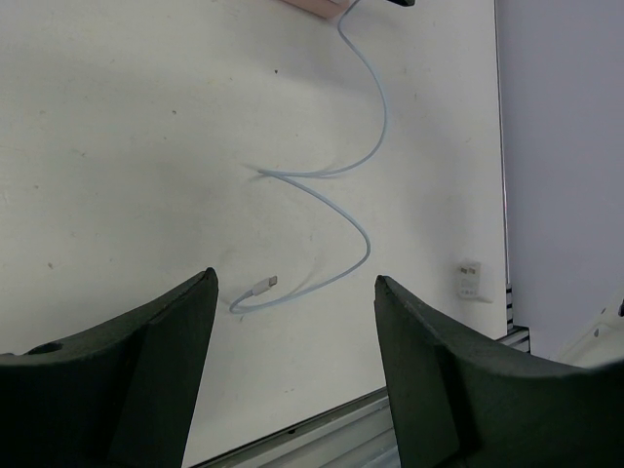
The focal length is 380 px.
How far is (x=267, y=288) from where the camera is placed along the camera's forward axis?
354 millimetres

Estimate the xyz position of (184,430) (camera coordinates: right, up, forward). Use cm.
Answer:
(-3.8, -5.9, 11.5)

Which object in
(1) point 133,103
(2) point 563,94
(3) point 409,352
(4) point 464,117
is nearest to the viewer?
(3) point 409,352

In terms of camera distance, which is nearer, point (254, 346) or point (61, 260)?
point (61, 260)

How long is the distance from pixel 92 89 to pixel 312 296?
0.846 feet

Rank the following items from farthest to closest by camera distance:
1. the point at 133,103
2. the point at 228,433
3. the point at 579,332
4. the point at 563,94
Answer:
the point at 563,94 → the point at 579,332 → the point at 228,433 → the point at 133,103

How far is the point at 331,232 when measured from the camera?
40.8 cm

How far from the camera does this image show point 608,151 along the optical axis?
63.6 centimetres

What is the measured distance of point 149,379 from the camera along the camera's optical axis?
0.089 m

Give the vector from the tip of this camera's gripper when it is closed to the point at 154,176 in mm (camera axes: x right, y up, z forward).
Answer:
(-113, 63, 141)

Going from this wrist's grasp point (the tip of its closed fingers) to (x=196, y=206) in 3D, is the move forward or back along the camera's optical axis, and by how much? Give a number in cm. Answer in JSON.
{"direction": "forward", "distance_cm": 16.2}

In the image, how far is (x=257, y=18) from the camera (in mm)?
355

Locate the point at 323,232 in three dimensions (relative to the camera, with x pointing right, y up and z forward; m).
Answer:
(0.013, 0.004, 0.401)

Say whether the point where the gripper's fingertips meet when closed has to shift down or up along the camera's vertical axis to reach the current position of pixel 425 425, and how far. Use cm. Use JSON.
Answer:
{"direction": "down", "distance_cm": 2.4}

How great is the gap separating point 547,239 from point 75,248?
75.7 centimetres

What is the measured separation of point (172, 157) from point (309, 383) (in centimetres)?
25.1

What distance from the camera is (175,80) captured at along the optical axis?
0.303 meters

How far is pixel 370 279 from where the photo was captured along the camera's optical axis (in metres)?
0.448

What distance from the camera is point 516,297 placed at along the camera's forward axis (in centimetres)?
75.7

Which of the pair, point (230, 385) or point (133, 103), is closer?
point (133, 103)

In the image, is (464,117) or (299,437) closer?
(299,437)

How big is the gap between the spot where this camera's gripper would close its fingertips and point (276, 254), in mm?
213

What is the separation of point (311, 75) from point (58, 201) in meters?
0.266

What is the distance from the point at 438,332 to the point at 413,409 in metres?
0.021

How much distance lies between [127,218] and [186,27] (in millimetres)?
165

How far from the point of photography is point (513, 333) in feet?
2.362

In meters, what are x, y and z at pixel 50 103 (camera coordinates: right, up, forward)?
(-0.171, 0.087, 0.248)
